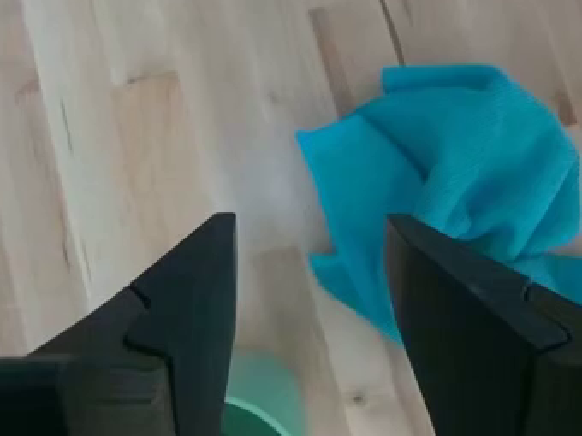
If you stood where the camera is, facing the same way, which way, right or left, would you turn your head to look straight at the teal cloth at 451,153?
right

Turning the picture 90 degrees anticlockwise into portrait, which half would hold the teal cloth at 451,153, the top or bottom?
top

